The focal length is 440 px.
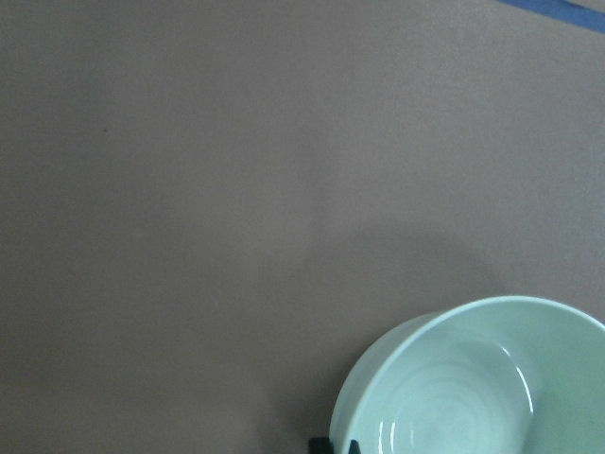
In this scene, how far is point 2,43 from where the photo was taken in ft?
0.56

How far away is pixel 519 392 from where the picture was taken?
7.81 inches

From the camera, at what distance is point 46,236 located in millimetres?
170

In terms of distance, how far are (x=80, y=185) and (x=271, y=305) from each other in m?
0.09

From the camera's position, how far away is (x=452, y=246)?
0.20 metres

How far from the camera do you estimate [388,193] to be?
19.1 centimetres

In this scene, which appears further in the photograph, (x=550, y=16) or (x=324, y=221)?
(x=550, y=16)

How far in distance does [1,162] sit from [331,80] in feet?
0.44

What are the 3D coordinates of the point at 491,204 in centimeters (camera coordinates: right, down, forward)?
(8.5, -1.1, 19.9)

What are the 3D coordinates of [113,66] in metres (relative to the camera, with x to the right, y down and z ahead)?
(-0.076, -0.066, 0.177)

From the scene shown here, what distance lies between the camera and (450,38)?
0.20 m

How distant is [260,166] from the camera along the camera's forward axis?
183mm

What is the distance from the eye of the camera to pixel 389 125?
0.633 feet

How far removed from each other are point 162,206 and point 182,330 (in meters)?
0.05

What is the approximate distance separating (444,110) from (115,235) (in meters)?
0.15

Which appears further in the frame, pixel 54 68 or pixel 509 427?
pixel 509 427

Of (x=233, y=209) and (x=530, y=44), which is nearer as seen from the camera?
(x=233, y=209)

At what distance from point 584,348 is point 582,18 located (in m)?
0.16

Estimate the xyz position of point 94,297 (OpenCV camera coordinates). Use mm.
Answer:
(-82, 27, 173)

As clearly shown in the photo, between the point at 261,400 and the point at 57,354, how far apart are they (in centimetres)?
8.2

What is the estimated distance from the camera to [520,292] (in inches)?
8.07
